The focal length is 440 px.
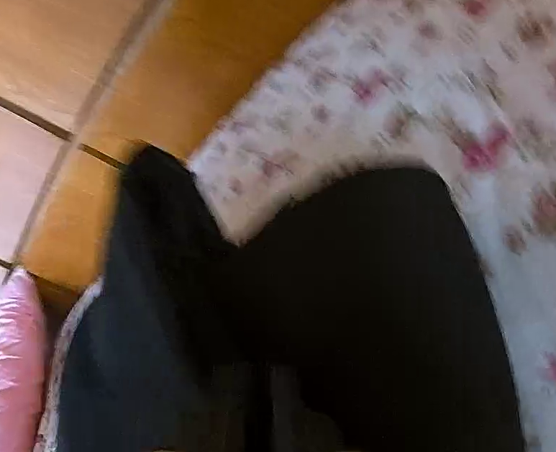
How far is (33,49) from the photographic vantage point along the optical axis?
18.47 inches

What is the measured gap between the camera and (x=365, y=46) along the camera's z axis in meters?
0.318

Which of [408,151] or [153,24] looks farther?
[153,24]

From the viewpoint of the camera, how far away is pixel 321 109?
0.327 meters

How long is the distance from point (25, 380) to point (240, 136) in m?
0.611

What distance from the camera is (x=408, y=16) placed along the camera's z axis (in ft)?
0.947

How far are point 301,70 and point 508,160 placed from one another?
265mm

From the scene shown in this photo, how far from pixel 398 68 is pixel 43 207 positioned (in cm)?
62.9

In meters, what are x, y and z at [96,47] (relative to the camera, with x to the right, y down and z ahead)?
(-0.217, -0.222, 0.478)

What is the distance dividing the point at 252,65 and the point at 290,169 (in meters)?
0.241

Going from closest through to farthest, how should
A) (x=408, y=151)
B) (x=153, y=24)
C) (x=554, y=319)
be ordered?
(x=554, y=319) → (x=408, y=151) → (x=153, y=24)

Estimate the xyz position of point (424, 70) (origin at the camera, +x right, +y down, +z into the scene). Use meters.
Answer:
(0.089, -0.095, 0.247)

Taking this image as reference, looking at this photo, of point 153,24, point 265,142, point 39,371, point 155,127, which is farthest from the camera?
point 39,371

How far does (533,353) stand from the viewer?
12.2 centimetres

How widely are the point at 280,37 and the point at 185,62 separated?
118 mm

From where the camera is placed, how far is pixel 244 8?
0.452 m

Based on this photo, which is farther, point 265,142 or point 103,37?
point 103,37

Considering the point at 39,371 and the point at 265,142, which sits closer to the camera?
the point at 265,142

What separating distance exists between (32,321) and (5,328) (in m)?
0.060

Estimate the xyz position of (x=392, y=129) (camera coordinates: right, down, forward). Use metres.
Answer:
(0.066, -0.056, 0.245)

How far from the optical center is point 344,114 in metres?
0.296

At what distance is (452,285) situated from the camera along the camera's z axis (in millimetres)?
136

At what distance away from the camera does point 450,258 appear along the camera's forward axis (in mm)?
142
